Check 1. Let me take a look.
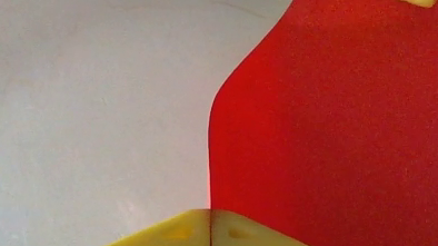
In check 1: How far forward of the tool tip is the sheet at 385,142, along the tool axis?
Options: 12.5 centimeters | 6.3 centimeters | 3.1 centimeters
3.1 centimeters
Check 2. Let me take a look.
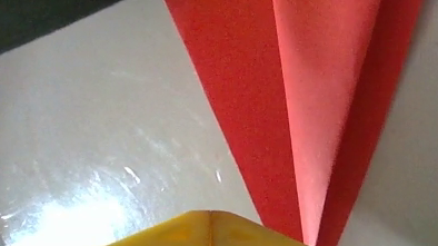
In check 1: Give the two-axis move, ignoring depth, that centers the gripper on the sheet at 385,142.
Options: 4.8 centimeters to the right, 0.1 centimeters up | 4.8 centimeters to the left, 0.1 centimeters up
4.8 centimeters to the right, 0.1 centimeters up
